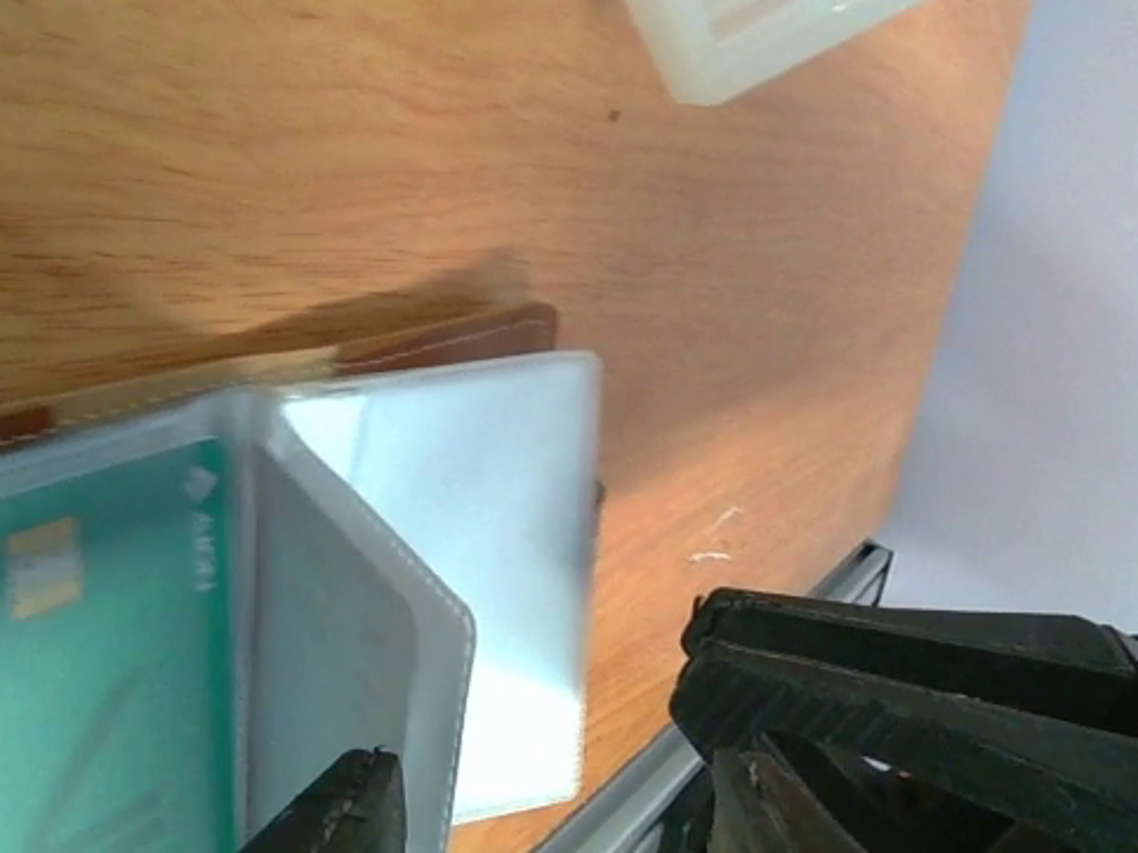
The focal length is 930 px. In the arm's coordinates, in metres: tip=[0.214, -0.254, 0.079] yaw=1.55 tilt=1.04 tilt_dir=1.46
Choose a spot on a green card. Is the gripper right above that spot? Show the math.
Green card: at (17, 717)
Where the gripper would land: (424, 735)
Offset right in the image ≈ -0.022 m
Offset up in the image ≈ 0.000 m
Image right, in the arm's axes = (cos(yaw), sin(yaw)) = (cos(1.55), sin(1.55)) = (0.021, 1.000)
Image up, in the arm's axes = (-sin(yaw), cos(yaw)) = (-1.000, 0.021)
Move = offset right × image right + offset up × image up = -0.022 × (0.021, 1.000) + 0.000 × (-1.000, 0.021) = (0.000, -0.022) m
Goal = tip + move = (0.214, -0.254) + (0.000, -0.022) = (0.214, -0.276) m
Distance to move = √(0.000² + (-0.022)²) = 0.022 m
Lined up (within 0.02 m)? 0.022 ≥ 0.02, so no
